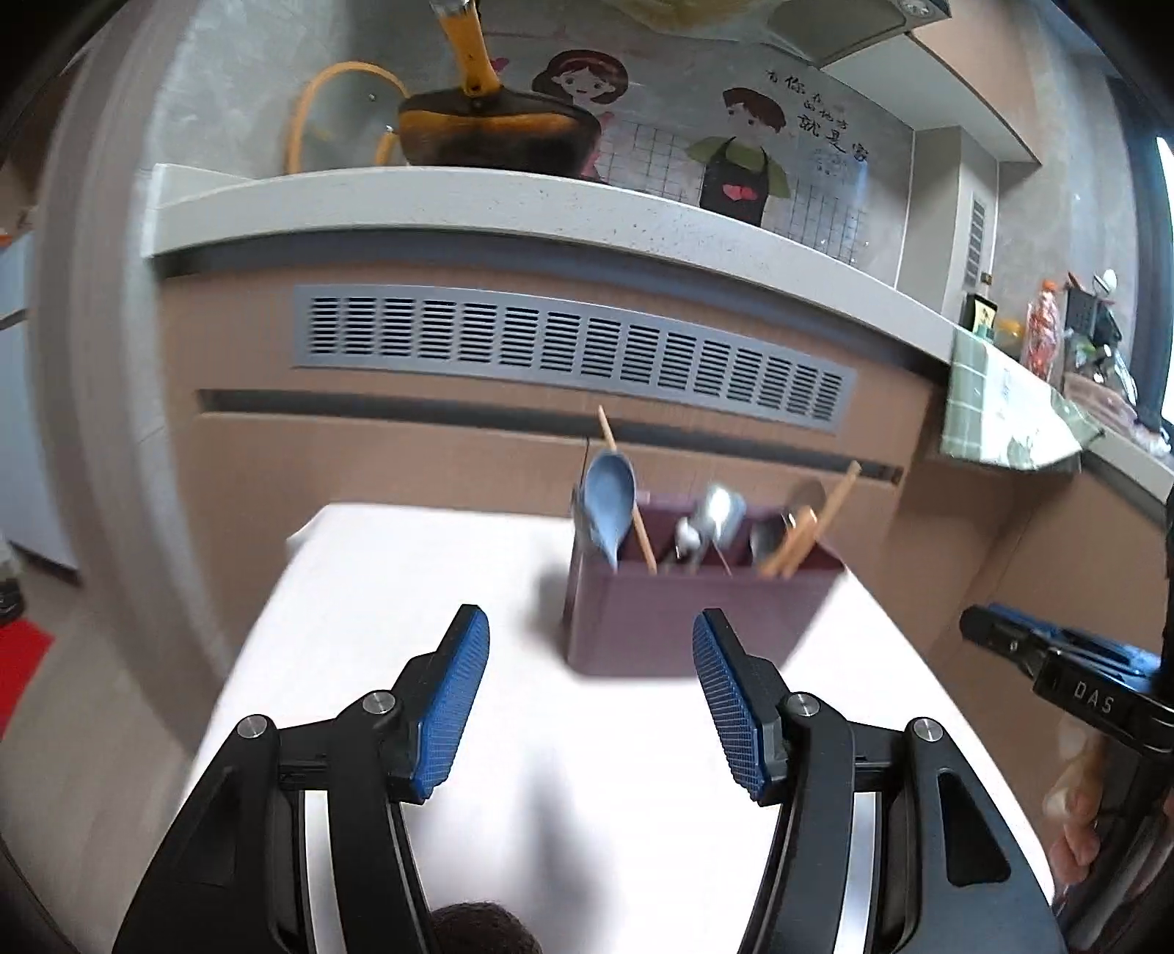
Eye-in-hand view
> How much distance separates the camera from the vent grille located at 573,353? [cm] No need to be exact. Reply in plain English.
From the lens, the vent grille located at 573,353 is about 40 cm away.
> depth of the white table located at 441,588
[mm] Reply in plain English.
Relative to the camera, the white table located at 441,588 sits at a depth of 350 mm.
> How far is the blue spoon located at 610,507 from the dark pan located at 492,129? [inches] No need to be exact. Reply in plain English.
The 3D distance between the blue spoon located at 610,507 and the dark pan located at 492,129 comes to 19 in.
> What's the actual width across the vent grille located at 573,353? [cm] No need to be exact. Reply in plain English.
The physical width of the vent grille located at 573,353 comes out to 8 cm.
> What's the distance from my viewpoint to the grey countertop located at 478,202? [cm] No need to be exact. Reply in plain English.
The camera is separated from the grey countertop located at 478,202 by 30 cm.
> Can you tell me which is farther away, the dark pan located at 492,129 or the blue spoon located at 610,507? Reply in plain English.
Of the dark pan located at 492,129 and the blue spoon located at 610,507, the one farther from the camera is the dark pan.
